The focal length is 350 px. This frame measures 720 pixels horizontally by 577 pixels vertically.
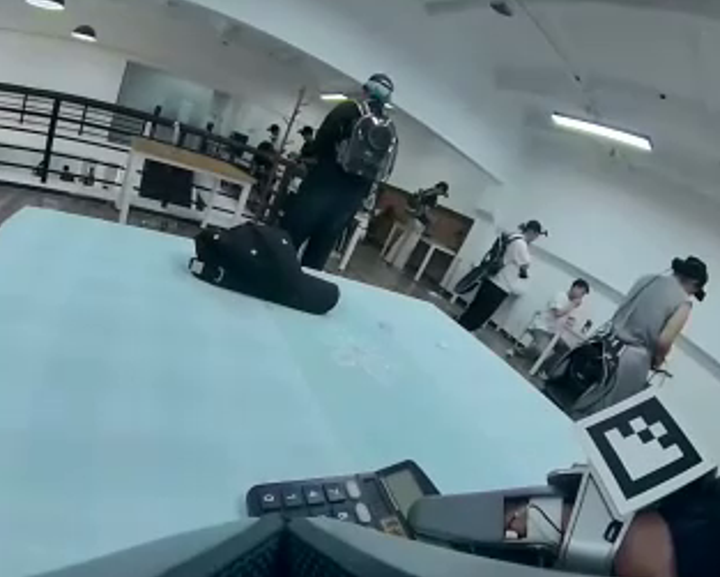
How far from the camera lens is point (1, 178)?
2247 mm

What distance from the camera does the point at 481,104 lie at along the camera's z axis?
4.878 m

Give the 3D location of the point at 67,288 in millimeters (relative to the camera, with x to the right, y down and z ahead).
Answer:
(-372, -14, 353)

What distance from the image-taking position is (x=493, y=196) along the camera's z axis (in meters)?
5.856

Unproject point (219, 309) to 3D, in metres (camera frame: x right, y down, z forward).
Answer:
(-0.210, 0.027, 0.495)

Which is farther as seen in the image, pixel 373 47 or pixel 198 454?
pixel 373 47

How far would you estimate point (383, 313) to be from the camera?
849 mm

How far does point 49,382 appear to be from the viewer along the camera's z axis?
0.222 m

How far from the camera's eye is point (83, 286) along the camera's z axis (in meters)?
0.375

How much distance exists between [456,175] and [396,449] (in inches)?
254.74

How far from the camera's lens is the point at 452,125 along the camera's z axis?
4.829m

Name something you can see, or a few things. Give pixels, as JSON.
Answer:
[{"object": "black railing", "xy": [49, 132]}]

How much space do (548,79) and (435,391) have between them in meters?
5.056

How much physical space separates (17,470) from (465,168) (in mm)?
6714

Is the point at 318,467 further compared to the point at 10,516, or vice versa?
the point at 318,467

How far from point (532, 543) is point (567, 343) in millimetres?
4954

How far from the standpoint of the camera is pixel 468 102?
4.767 metres

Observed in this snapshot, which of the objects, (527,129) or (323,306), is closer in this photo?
(323,306)
